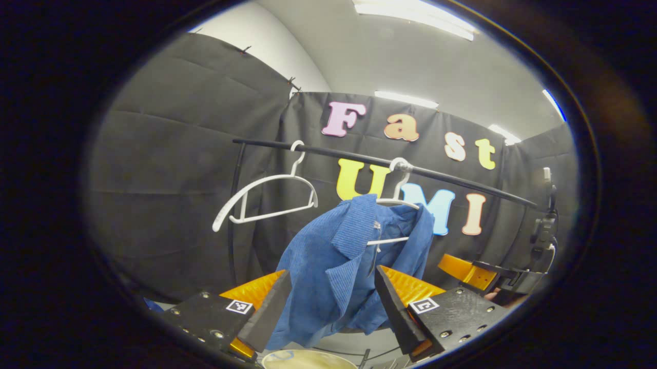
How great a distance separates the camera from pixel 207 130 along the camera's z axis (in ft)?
2.159

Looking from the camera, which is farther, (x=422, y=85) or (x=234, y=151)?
(x=422, y=85)

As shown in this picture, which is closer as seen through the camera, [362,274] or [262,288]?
[262,288]

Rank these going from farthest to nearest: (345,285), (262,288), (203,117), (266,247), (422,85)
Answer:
(422,85) > (266,247) > (203,117) > (345,285) > (262,288)

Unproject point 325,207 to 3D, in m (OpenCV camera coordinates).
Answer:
(-0.029, 0.144, 1.041)

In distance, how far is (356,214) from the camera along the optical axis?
24.7 centimetres

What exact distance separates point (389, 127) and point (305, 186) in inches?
28.64

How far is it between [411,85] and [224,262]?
12.947ft

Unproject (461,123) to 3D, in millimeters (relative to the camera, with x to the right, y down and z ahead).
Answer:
(891, -498, 755)

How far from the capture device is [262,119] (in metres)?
1.012

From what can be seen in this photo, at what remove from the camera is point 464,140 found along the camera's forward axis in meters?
0.737

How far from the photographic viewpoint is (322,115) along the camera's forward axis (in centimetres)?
114.3

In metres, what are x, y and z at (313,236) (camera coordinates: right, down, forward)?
(-0.025, 0.084, 0.239)

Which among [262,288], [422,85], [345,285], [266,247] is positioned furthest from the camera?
[422,85]

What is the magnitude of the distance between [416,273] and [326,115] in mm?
1214

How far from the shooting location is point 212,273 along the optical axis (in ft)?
2.305

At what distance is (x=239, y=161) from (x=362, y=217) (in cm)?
42.8

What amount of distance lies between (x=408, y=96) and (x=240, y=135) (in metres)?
3.379

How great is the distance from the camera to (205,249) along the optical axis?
68.5 centimetres

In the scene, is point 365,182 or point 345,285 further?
point 365,182

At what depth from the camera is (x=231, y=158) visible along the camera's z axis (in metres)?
0.838

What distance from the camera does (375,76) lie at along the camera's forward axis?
251.9cm

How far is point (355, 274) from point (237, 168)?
473 millimetres
